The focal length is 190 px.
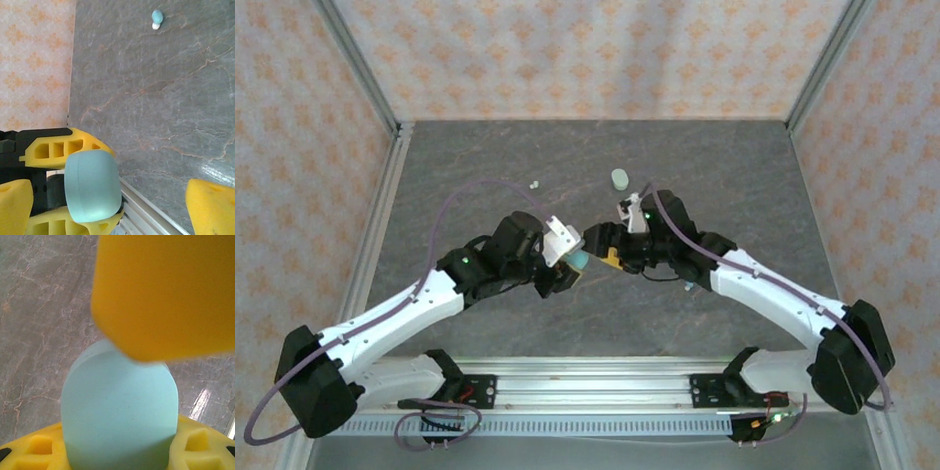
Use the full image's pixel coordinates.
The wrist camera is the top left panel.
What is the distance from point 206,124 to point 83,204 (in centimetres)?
20.4

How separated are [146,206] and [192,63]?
0.26m

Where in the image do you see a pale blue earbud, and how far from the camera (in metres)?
(157,17), 0.296 metres

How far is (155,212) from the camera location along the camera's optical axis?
33.0 centimetres

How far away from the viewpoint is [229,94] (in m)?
0.23

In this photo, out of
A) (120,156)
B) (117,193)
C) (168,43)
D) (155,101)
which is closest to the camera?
(117,193)

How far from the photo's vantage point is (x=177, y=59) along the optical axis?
284mm

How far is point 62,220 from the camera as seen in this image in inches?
4.68

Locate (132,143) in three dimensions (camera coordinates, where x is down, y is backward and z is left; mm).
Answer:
(51, -373, -28)

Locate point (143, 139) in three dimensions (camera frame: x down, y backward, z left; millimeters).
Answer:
(39, -349, -46)

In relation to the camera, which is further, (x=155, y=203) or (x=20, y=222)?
(x=155, y=203)

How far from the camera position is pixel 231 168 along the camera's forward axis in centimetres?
23.0

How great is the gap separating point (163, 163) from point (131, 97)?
0.14m

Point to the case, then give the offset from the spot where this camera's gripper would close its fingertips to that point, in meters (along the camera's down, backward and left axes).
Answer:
(92, 186), offset (0.003, -0.010, 0.009)

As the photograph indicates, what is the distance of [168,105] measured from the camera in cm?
30.2

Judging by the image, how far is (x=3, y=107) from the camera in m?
0.59

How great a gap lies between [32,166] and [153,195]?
0.26m

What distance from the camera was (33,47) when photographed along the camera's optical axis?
23.73 inches

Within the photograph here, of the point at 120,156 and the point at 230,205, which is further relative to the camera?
the point at 120,156
